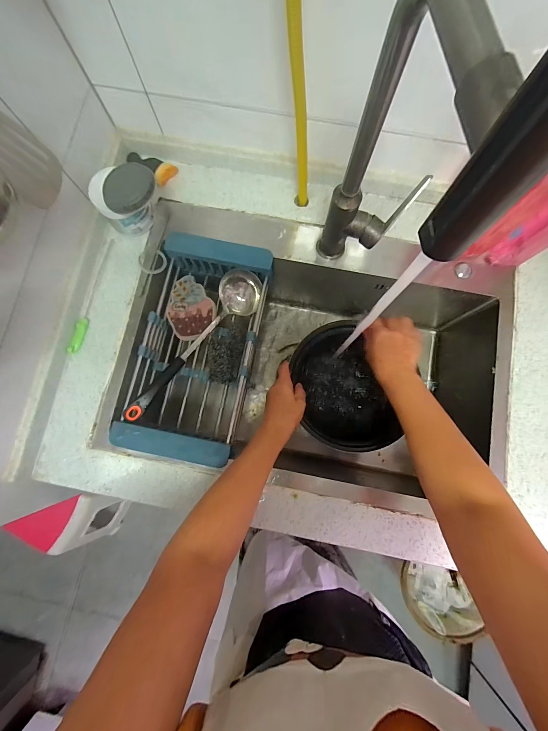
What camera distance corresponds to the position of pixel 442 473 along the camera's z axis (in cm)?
33.7

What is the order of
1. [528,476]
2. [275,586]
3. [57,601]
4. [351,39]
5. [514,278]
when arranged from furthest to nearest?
1. [57,601]
2. [275,586]
3. [514,278]
4. [528,476]
5. [351,39]

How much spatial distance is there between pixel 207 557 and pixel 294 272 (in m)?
0.554

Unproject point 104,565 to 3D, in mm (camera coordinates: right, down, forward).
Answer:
(-690, 813, 1180)

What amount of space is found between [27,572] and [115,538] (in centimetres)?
31.2

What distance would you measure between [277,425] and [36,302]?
0.398m

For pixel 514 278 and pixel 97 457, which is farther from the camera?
pixel 514 278

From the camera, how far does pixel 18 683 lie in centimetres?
95.5

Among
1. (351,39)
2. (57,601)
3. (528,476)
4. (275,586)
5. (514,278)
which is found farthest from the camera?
(57,601)

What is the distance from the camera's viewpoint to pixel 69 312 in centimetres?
47.4

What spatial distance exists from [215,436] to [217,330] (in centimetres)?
20.1

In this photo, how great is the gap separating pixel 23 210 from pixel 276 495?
53.6cm

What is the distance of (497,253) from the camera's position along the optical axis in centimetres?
49.2

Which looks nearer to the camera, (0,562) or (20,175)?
(20,175)

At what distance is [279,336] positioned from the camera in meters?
0.682

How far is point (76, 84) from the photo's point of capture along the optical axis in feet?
1.399

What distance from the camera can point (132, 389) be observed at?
495 millimetres

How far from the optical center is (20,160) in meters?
0.350

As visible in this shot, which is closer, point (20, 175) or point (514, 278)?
point (20, 175)

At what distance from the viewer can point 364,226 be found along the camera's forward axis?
0.427 metres

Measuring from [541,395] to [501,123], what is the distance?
1.628ft

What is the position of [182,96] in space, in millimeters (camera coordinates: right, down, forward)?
(-140, -414, 448)

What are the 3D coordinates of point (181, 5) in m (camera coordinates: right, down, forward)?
(-0.115, -0.447, 0.361)
